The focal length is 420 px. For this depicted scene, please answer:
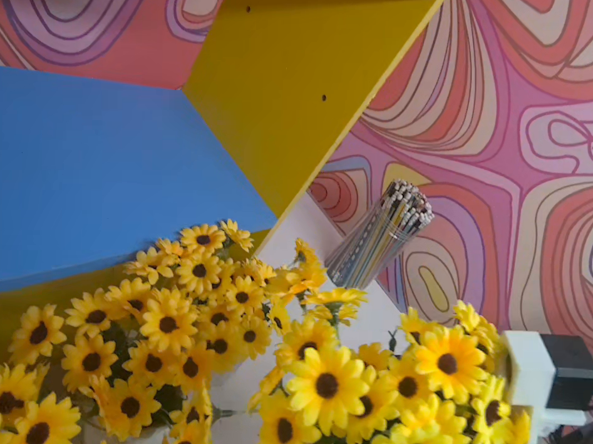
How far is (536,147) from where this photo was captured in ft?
2.210

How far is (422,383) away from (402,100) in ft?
2.251

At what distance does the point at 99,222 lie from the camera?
0.331 m

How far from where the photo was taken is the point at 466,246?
76.0 cm

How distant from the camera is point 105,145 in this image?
394mm

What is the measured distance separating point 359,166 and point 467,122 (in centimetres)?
22.8

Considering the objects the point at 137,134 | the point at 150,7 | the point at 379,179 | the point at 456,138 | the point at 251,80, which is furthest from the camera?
the point at 379,179

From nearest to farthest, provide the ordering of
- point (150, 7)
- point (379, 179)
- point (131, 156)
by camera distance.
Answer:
point (131, 156)
point (150, 7)
point (379, 179)

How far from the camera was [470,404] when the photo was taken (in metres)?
0.206

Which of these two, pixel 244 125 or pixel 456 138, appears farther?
pixel 456 138

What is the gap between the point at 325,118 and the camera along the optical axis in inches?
16.63

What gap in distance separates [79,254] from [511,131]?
2.180 feet

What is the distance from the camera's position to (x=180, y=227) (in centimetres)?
37.9

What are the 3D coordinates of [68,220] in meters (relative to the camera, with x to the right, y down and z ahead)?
(-0.164, 0.000, 0.318)

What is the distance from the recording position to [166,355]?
29.7cm

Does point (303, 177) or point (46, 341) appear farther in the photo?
point (303, 177)

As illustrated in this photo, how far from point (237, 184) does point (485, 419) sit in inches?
13.47

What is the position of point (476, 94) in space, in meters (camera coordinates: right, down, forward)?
(0.312, -0.205, 0.722)

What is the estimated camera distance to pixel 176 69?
2.511ft

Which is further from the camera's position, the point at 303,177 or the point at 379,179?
the point at 379,179

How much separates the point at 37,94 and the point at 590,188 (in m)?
0.729

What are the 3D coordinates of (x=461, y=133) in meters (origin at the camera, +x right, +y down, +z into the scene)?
(0.296, -0.146, 0.745)

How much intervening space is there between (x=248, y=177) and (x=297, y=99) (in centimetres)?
10.5
